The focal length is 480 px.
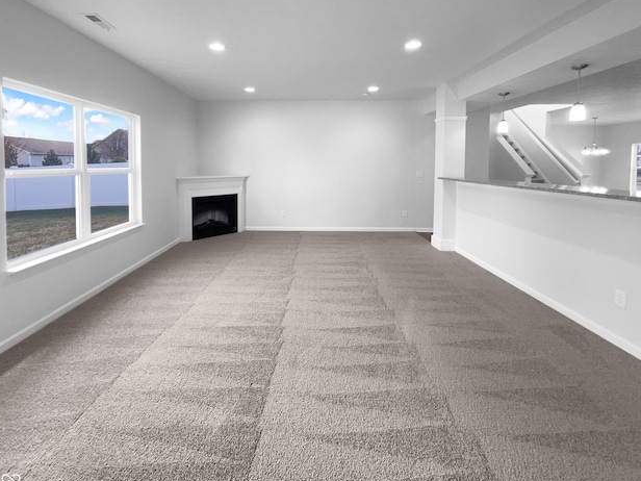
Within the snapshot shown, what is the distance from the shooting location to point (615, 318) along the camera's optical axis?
135 inches

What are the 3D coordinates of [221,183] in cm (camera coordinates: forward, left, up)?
(873, 180, 103)

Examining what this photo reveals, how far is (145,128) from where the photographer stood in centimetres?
621

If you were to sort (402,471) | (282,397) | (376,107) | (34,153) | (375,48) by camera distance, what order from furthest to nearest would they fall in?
(376,107) > (375,48) > (34,153) > (282,397) > (402,471)

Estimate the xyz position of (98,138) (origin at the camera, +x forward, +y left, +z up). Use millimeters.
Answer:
(5181, 2389, 1091)

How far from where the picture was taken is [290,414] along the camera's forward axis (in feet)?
7.93

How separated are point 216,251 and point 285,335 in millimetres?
3891

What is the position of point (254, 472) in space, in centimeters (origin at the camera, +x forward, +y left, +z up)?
(195, 27, -95)

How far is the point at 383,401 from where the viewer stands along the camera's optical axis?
2.55 m

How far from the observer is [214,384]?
2.76 meters

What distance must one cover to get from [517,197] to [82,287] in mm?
4444

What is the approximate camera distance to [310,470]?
197 centimetres

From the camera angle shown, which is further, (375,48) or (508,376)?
(375,48)

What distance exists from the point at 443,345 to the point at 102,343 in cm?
243

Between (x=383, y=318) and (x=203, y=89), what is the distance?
5.43 meters

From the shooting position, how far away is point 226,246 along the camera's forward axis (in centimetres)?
768

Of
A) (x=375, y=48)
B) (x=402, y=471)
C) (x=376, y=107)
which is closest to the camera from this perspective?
(x=402, y=471)

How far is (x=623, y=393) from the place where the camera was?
2.64 meters

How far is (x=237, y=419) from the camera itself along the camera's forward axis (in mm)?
2373

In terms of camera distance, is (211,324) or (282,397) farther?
(211,324)

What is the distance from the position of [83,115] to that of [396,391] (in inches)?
154

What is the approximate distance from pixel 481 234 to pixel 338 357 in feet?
12.0

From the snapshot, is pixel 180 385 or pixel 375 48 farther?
pixel 375 48
